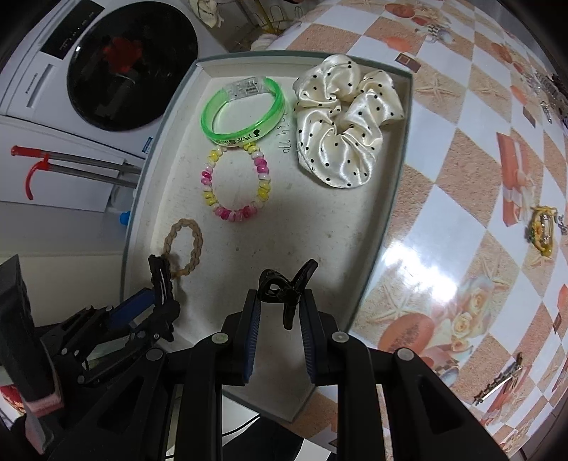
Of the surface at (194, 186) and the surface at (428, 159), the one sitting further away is the surface at (194, 186).
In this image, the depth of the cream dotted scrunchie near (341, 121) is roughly 0.125 m.
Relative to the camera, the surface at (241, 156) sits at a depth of 0.174 m.
